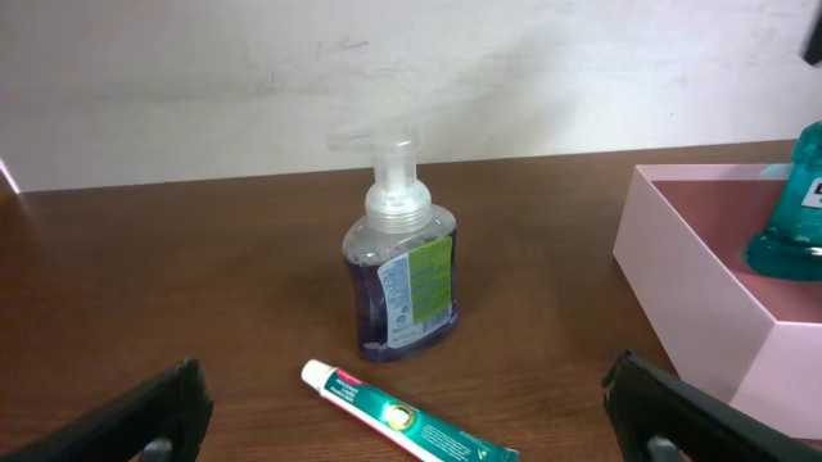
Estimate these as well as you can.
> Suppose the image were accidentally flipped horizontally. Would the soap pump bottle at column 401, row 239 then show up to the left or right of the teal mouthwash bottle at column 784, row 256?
right
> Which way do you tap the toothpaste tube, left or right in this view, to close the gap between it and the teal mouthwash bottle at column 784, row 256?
right
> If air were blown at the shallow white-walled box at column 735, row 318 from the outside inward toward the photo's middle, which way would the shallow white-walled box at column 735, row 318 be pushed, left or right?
left
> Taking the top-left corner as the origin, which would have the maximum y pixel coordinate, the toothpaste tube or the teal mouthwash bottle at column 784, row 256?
the toothpaste tube
